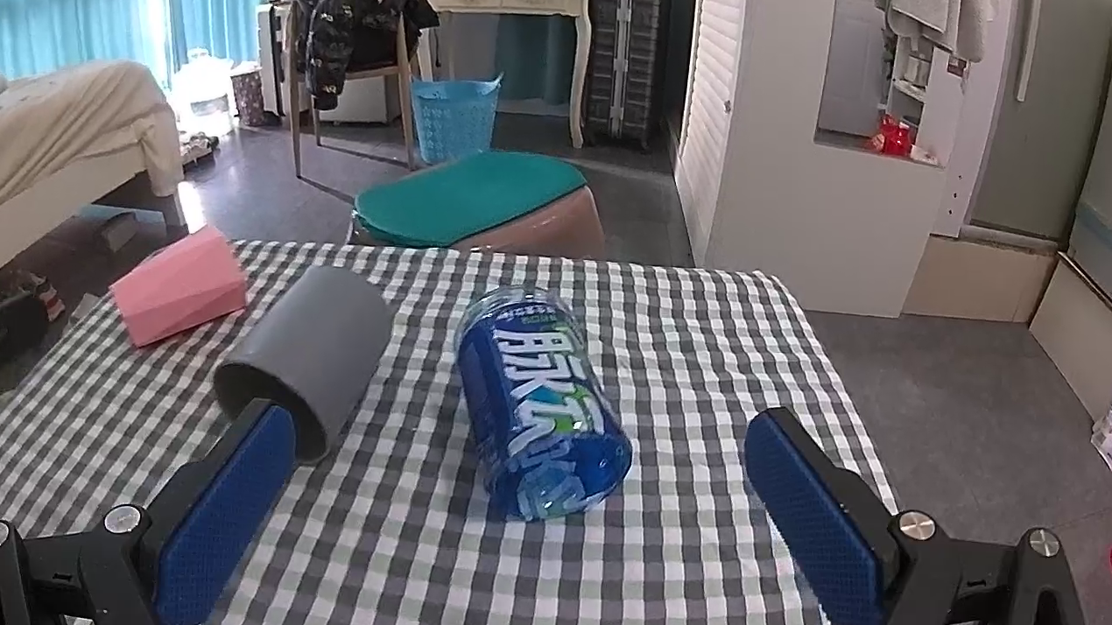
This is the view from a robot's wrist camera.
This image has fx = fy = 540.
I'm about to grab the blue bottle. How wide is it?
6.2cm
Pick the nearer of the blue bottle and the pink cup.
the blue bottle
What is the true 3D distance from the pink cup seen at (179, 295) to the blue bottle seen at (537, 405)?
26.8cm
